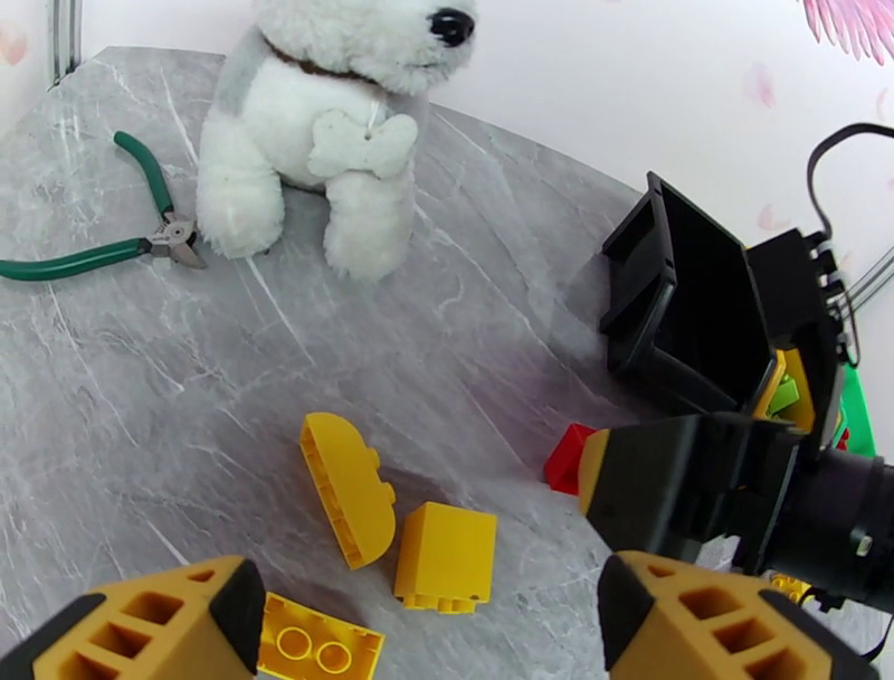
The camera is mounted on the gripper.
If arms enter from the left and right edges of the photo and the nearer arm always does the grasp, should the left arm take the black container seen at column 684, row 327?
No.
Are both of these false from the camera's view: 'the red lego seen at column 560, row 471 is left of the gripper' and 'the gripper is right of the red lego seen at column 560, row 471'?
Yes.
